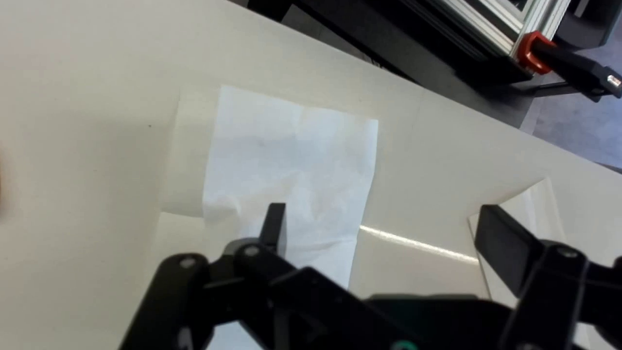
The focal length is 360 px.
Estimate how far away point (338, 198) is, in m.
0.231
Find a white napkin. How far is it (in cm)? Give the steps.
Pixel: (292, 151)
Endpoints: (206, 168), (364, 204)
Apparent span = √((364 - 206)² + (204 - 168)²) = 162 px
Real span ≈ 10.3 cm
Depth = focal length · real span / apparent span = 360 · 10.3 / 162 = 22.9 cm
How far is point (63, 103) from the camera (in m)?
0.182
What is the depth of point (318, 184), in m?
0.226
